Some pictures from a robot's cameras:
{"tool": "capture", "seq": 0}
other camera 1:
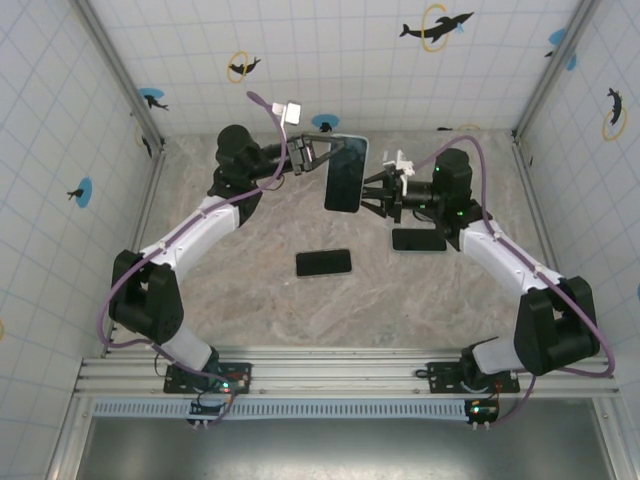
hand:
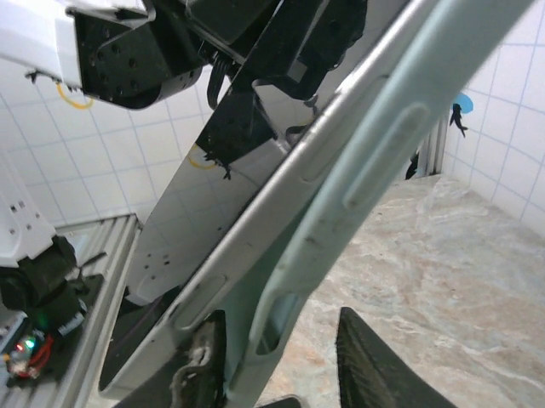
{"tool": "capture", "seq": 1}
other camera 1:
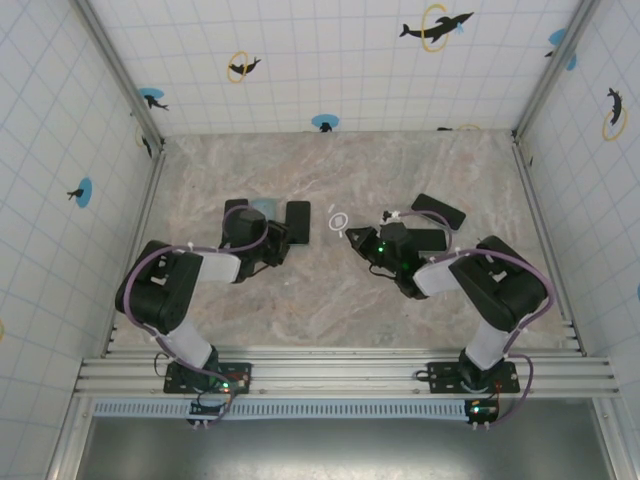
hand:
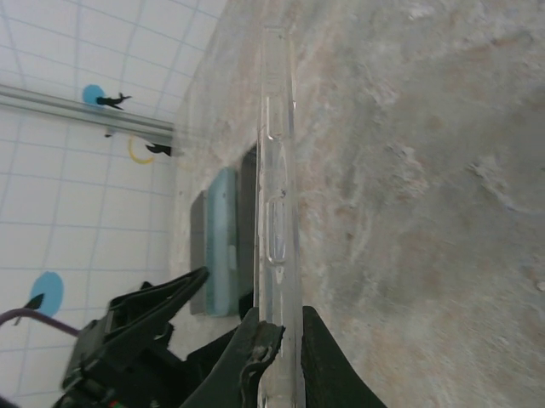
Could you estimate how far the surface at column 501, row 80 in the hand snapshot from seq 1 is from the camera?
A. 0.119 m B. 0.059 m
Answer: A. 0.119 m
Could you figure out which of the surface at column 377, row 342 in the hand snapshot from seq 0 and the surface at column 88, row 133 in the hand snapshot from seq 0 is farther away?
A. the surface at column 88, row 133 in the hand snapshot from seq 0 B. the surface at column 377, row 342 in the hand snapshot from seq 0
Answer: A. the surface at column 88, row 133 in the hand snapshot from seq 0
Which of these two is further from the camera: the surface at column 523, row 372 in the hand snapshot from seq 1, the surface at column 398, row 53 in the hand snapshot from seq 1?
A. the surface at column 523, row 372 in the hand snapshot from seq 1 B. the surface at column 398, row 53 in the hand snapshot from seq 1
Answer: B. the surface at column 398, row 53 in the hand snapshot from seq 1
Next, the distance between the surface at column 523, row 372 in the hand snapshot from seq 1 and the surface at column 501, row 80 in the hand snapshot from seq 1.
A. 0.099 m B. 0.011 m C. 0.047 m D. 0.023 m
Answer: A. 0.099 m
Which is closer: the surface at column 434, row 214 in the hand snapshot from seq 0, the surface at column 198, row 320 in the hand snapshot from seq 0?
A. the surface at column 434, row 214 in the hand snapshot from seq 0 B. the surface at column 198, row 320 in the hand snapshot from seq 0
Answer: B. the surface at column 198, row 320 in the hand snapshot from seq 0
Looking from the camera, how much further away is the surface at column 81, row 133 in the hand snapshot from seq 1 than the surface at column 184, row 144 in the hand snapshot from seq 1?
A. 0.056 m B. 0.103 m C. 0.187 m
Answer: B. 0.103 m
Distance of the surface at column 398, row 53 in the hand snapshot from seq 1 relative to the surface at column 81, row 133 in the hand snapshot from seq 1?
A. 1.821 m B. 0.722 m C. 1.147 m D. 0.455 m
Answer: B. 0.722 m
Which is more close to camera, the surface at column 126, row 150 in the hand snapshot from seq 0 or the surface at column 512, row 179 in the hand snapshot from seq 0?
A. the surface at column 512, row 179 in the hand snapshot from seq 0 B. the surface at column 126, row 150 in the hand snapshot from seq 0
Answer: A. the surface at column 512, row 179 in the hand snapshot from seq 0
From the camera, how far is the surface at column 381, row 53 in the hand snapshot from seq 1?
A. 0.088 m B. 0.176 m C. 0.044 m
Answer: B. 0.176 m
